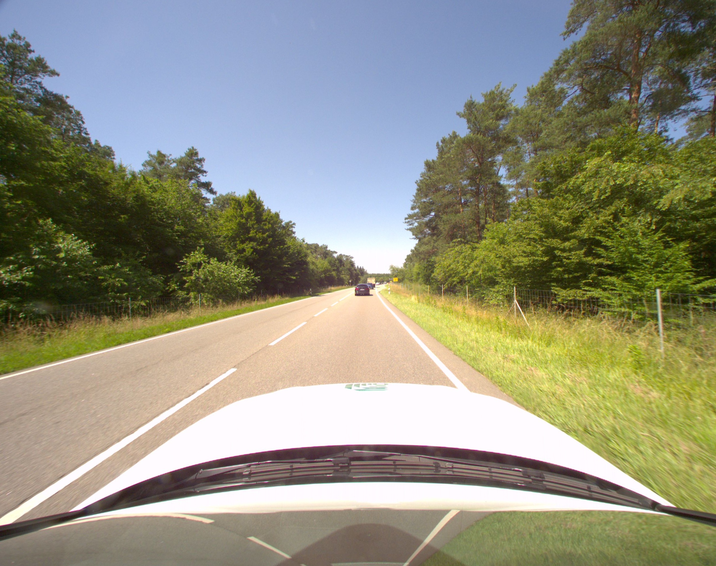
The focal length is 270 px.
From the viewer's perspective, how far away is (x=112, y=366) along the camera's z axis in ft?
17.1

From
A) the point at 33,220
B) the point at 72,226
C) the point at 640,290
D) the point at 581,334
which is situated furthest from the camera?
the point at 72,226

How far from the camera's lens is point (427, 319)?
32.9 ft

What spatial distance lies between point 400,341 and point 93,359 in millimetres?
6922

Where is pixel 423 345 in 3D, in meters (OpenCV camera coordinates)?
(1.47, 1.52, 6.50)

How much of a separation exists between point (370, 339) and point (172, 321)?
10.0 metres

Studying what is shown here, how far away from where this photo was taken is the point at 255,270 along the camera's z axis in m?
29.5

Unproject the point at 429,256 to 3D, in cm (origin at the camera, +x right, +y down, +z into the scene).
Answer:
(862, -325, 3484)

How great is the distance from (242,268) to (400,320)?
838 inches

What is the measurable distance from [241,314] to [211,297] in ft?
27.4

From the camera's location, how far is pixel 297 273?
128 feet

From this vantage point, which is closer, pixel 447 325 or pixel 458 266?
pixel 447 325

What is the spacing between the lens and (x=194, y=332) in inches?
353

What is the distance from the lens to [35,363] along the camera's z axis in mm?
5439

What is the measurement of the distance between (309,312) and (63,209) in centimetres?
1519

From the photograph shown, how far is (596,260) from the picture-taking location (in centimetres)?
1110

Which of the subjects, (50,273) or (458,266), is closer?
(50,273)

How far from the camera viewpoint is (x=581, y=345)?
468 centimetres

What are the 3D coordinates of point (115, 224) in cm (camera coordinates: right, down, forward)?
(-1702, -387, 1842)

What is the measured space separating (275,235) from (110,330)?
2550 cm

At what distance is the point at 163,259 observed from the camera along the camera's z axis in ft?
71.5

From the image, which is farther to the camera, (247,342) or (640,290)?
(640,290)

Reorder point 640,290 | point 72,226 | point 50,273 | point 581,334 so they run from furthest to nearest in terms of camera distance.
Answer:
point 72,226 → point 50,273 → point 640,290 → point 581,334
